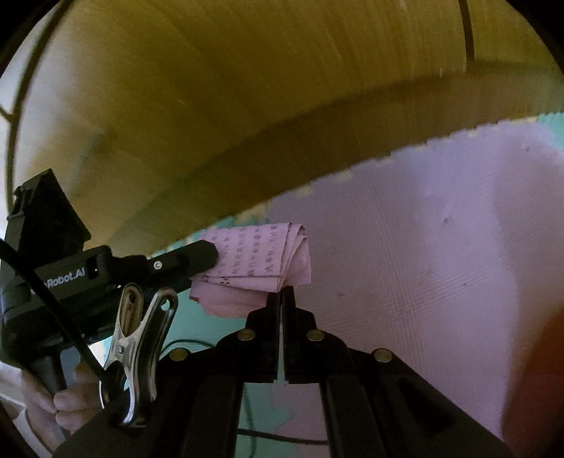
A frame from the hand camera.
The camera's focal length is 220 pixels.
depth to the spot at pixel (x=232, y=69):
4.6 inches
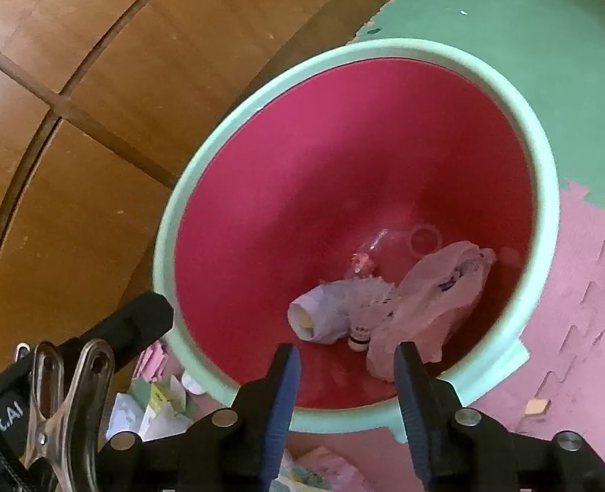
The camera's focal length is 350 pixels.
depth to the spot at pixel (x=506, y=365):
5.1 inches
